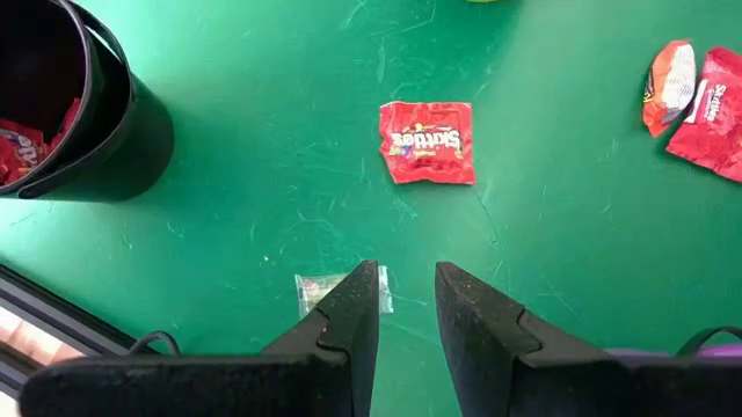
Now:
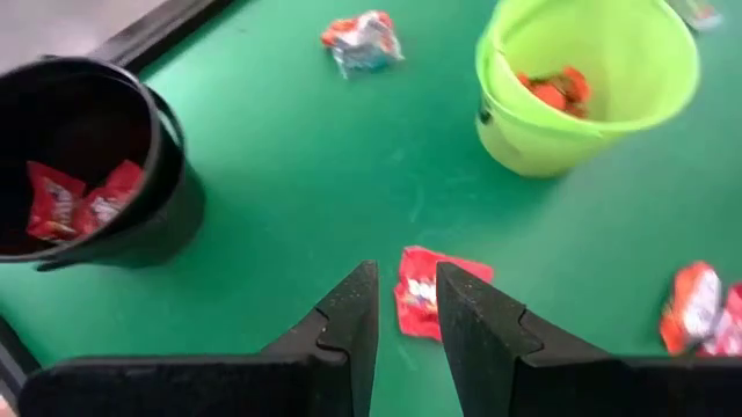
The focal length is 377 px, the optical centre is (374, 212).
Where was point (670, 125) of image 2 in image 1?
out of view
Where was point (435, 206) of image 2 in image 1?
[399, 59]
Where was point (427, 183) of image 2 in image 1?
[385, 38]
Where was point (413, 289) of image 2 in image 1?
[397, 140]
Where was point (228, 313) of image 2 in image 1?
[229, 214]
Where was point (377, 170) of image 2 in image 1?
[332, 39]
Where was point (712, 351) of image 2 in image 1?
[693, 121]
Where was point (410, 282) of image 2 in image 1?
[393, 135]
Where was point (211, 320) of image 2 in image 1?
[215, 225]
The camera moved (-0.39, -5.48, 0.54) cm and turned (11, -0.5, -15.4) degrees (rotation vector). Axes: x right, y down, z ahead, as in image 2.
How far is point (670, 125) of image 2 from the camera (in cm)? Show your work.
In image 1: out of view, so can't triangulate
Depth by eye ≈ 38.0 cm
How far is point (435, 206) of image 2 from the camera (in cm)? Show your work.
In image 1: (399, 59)
Lens distortion: small
Corrected for the turn = (399, 59) rotated by (-11, 0.5, 15.4) degrees = (429, 149)
Disparity in y = 149 − 206 = -57 px
Pixels from centre = 149 − 212 = -63 px
Depth = (focal length × move down − pixels from centre × move ahead) ÷ disparity = (377 × (-5.48) − (-63) × 0.54) ÷ (-57) = (-2065.96 − (-34.02)) ÷ (-57) = -2031.94 ÷ (-57) = 35.6 cm
